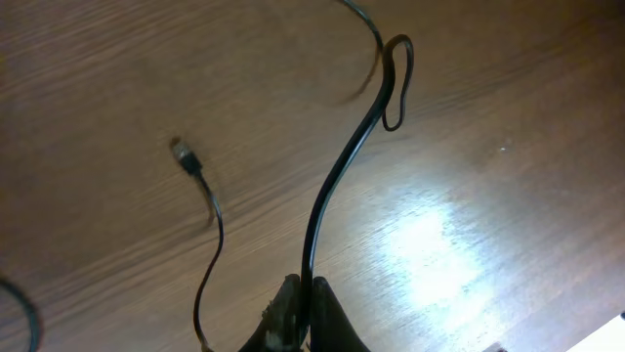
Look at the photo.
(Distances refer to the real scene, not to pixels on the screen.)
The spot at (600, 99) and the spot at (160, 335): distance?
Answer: 547 mm
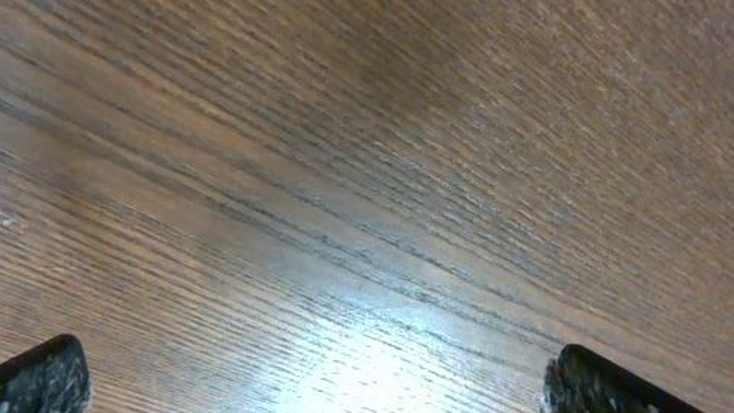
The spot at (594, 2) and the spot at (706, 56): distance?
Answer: 40 mm
